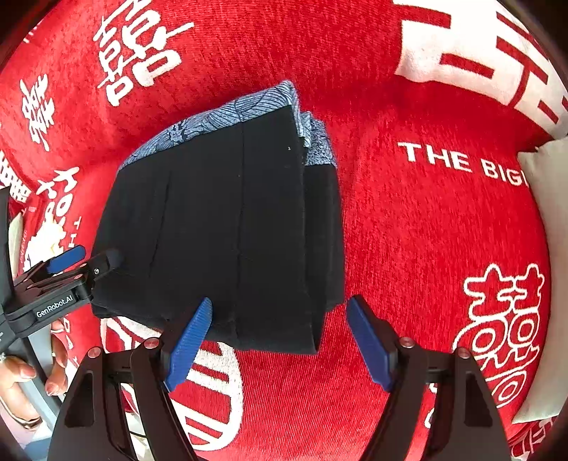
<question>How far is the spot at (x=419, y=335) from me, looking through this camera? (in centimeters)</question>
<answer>13.4</answer>
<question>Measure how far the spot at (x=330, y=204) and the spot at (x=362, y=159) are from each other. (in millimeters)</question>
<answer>73</answer>
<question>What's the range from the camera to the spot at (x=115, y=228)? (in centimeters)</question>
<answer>17.1</answer>
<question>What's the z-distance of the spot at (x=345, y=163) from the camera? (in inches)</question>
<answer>7.2</answer>
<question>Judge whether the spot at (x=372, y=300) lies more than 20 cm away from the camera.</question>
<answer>No</answer>
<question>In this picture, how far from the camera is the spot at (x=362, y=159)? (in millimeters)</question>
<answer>176</answer>
